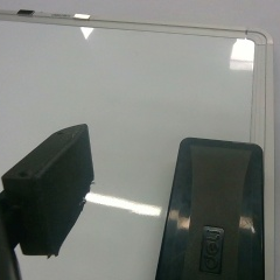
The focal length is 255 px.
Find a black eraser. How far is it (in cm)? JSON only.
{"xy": [215, 210], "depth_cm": 12.9}
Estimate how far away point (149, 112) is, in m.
0.205
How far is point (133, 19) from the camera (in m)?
0.272
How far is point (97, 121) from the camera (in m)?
0.202
